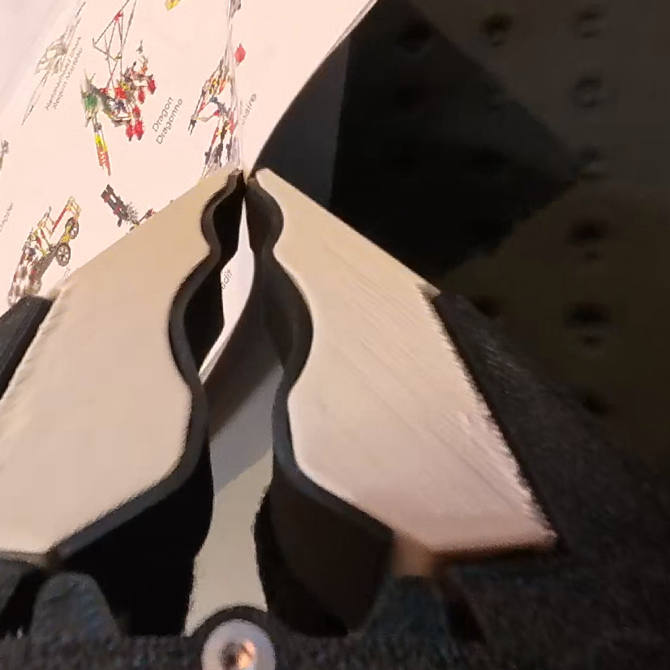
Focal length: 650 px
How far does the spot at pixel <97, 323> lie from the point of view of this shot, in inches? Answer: Roughly 3.4 inches.
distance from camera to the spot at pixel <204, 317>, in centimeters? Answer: It's about 10.0 centimeters away.
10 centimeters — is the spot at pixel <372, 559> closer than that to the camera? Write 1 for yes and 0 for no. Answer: 1
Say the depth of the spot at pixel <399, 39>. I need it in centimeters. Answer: 19.8 centimeters.
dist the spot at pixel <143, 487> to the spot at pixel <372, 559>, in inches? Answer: Around 1.0 inches, point to point.
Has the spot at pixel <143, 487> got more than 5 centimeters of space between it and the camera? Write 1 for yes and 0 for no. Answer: 1
